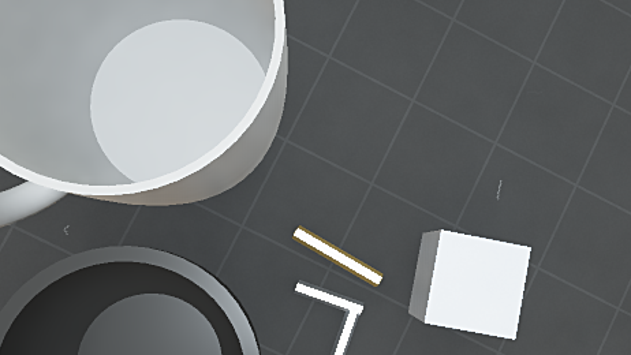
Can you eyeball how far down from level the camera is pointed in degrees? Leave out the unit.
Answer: 82
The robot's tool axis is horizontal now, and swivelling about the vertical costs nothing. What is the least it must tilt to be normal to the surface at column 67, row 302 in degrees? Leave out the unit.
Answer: 26
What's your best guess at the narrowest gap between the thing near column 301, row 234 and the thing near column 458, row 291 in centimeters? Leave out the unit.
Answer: 1.2
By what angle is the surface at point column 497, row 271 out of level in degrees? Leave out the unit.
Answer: 0
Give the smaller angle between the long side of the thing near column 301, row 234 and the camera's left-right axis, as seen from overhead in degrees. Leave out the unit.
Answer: 31
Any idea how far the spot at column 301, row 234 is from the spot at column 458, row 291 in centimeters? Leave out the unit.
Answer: 6.0
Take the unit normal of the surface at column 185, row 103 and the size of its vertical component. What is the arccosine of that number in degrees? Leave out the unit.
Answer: 0
